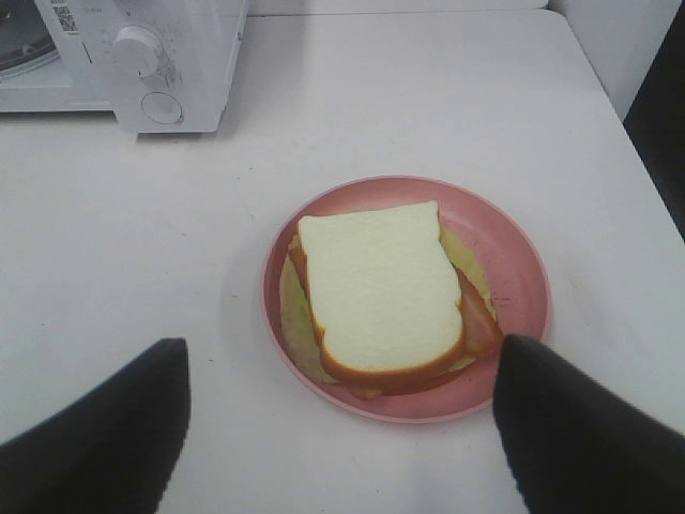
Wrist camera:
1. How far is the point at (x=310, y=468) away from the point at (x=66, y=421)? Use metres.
0.271
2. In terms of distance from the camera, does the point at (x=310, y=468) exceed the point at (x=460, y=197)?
nope
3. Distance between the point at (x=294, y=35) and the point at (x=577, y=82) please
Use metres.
0.326
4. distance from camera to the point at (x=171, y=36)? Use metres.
0.439
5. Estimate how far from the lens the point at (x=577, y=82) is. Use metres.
0.576
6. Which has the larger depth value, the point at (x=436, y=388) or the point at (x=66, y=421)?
point at (x=436, y=388)
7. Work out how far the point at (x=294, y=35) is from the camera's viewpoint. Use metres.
0.647
